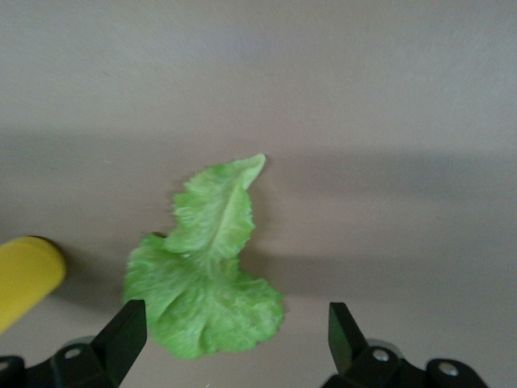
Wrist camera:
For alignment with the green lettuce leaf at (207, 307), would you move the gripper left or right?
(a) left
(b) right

(a) left

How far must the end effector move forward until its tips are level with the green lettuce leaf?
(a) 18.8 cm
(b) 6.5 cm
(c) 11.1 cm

(b) 6.5 cm

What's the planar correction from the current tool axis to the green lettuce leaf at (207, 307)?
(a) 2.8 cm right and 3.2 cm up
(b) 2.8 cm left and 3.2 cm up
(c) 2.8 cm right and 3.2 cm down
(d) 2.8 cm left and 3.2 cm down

(d) 2.8 cm left and 3.2 cm down

